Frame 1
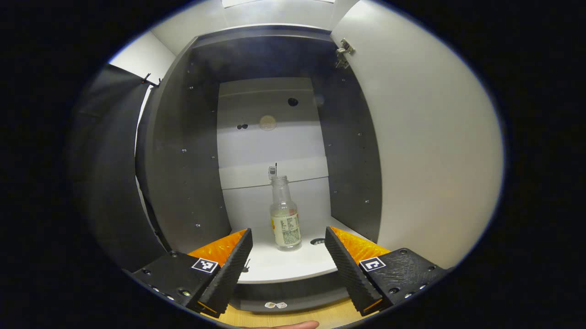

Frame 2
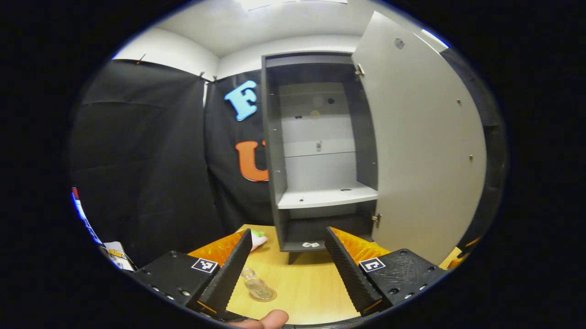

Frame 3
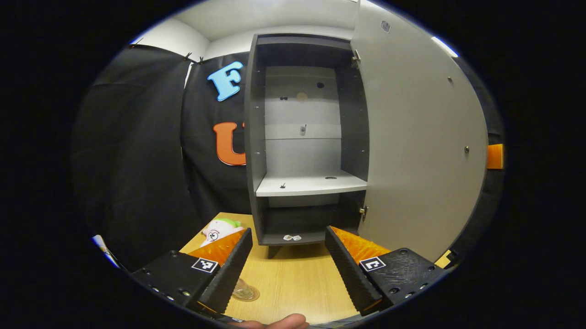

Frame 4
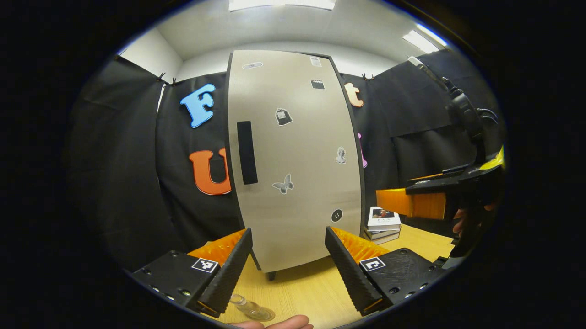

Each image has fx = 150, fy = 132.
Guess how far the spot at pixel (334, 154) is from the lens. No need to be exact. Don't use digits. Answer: sixteen inches
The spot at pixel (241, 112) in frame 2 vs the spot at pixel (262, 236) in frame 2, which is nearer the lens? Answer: the spot at pixel (262, 236) in frame 2
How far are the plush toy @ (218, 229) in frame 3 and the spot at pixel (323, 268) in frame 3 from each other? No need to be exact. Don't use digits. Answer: eighteen inches
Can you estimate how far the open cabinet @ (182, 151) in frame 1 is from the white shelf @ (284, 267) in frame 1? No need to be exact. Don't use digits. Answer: twelve inches
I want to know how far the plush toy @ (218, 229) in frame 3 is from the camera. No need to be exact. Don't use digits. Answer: twenty inches
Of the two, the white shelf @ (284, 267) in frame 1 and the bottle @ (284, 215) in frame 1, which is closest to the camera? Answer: the white shelf
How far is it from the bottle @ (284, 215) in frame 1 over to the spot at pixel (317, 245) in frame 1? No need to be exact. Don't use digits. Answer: five inches
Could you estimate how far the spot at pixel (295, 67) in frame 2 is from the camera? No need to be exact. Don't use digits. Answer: seventeen inches
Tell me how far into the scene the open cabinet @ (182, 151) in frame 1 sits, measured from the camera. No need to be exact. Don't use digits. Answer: eight inches
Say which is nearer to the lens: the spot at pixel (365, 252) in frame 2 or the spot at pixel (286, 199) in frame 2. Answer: the spot at pixel (365, 252) in frame 2
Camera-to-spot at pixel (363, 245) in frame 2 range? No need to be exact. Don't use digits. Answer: four inches
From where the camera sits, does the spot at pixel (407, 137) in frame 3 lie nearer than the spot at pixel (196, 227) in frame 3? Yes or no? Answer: yes
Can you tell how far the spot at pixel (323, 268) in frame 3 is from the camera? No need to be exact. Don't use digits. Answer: fifteen inches
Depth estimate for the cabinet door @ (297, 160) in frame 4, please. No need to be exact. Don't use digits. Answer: fifteen inches
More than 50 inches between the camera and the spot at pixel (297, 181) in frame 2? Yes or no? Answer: no
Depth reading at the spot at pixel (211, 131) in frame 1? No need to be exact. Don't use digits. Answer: fourteen inches
